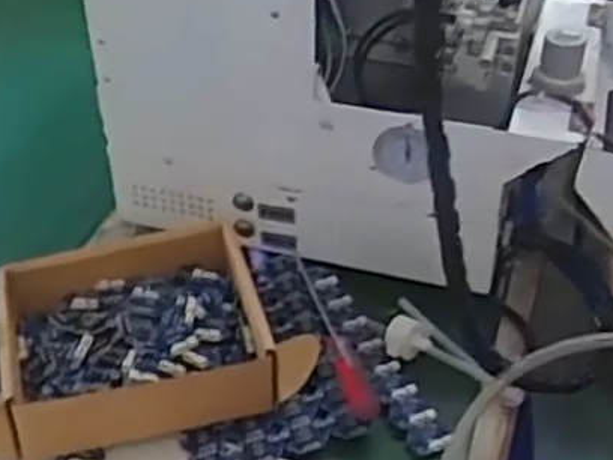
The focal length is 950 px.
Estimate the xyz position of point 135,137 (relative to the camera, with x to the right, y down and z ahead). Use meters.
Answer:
(-0.128, -0.069, 0.706)

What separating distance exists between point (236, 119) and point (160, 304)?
141mm

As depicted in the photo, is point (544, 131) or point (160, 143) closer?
point (544, 131)

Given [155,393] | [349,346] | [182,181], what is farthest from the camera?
[182,181]

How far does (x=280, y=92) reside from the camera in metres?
0.651

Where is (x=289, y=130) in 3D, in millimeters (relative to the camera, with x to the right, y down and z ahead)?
(-12, -70, 665)

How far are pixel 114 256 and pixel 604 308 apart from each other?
0.366 m

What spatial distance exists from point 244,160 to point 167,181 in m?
0.070

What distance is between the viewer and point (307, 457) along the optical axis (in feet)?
1.952

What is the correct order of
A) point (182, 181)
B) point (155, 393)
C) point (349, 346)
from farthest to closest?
point (182, 181) → point (349, 346) → point (155, 393)

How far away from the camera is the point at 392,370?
0.643 m

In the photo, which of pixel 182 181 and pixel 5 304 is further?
pixel 182 181

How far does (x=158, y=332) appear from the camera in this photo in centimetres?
63.3

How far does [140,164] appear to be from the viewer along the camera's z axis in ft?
2.381

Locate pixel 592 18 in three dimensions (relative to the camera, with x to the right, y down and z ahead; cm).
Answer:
(23.0, -16.9, 76.2)

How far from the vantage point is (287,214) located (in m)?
0.710

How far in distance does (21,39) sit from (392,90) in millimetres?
736

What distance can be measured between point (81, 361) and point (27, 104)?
0.795 meters

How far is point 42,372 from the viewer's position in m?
0.621

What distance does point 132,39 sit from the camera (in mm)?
654

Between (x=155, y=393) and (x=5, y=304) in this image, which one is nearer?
(x=155, y=393)

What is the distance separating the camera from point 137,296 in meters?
0.659

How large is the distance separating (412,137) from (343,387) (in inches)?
6.70
